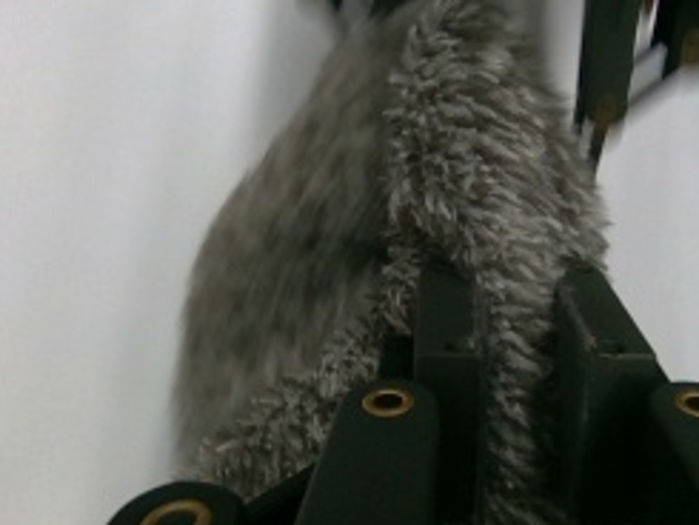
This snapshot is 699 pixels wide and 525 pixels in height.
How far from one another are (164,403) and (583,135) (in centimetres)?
14.1

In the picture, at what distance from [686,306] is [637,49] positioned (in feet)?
0.291

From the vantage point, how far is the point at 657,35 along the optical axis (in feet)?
0.416

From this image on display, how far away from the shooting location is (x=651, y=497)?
0.220 ft

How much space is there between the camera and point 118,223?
21.0cm

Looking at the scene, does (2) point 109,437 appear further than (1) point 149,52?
No

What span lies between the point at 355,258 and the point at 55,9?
0.178 m

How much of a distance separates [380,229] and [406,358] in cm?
2.7

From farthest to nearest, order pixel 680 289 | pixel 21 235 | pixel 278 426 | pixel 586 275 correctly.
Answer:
pixel 21 235 → pixel 680 289 → pixel 278 426 → pixel 586 275

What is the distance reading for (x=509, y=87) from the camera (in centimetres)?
9.9

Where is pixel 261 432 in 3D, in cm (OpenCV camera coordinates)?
(-1.5, 3.1, 11.6)

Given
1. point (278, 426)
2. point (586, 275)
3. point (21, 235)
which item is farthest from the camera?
point (21, 235)

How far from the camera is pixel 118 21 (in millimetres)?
228

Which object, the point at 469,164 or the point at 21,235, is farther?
the point at 21,235

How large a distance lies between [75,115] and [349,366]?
0.526 feet

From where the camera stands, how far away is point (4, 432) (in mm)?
198

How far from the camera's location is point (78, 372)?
7.86 inches

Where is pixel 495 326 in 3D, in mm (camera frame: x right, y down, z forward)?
(22, 10, 90)

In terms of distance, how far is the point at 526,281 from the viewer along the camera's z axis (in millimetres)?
91

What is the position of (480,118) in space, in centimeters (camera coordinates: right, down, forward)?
(2.1, -2.3, 9.7)

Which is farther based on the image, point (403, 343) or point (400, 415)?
point (403, 343)

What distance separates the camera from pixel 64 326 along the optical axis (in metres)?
0.204

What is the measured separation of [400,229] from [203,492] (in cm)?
5.3
